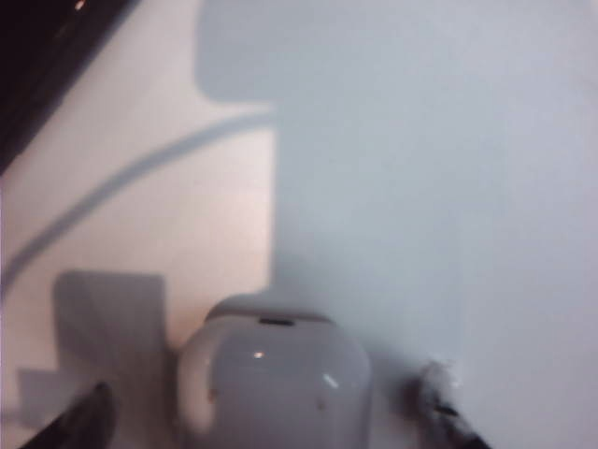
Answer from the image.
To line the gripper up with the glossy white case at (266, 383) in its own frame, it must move 0.008 metres up.
